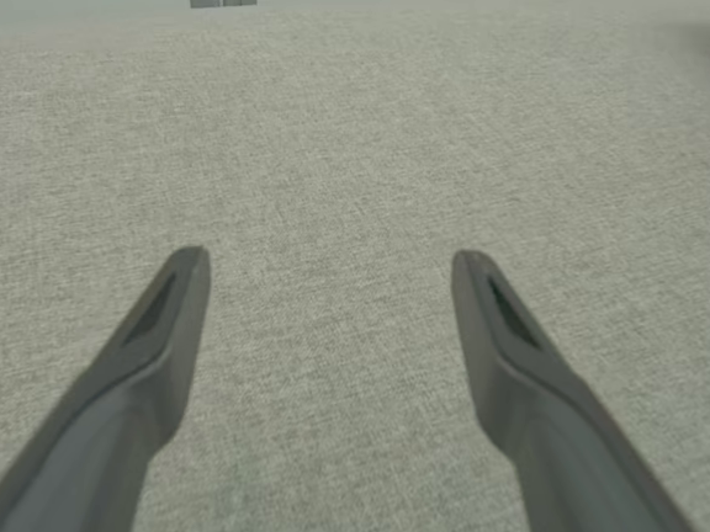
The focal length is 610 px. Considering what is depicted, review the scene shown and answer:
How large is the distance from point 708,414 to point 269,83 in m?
0.209

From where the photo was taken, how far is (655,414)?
0.168 meters

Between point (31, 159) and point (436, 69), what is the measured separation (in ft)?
0.631

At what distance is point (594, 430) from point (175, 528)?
3.79 inches

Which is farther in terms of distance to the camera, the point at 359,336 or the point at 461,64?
the point at 461,64

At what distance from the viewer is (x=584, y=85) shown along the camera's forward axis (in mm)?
302

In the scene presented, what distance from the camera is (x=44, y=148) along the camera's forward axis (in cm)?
21.6

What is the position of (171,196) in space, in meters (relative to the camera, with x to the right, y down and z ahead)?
(-0.064, -0.025, 0.204)

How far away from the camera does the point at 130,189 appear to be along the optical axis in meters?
0.204

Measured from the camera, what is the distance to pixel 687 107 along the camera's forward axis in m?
0.297

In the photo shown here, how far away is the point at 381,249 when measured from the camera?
19.7cm

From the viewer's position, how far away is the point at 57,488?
0.206 ft

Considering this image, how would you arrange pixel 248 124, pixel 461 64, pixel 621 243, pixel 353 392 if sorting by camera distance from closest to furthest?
pixel 353 392 → pixel 621 243 → pixel 248 124 → pixel 461 64

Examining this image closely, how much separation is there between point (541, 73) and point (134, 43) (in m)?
0.209

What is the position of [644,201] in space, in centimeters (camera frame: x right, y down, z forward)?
(11.0, -2.5, 23.4)

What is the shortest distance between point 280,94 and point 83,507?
22.5 cm

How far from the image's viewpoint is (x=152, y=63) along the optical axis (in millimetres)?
276

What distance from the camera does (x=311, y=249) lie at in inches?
7.59

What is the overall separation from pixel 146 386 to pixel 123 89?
0.214m

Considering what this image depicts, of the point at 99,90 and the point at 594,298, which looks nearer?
the point at 594,298

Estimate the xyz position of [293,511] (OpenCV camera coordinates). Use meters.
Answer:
(-0.014, 0.055, 0.137)

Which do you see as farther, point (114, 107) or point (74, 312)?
point (114, 107)

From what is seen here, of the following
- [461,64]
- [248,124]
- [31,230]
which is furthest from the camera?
[461,64]
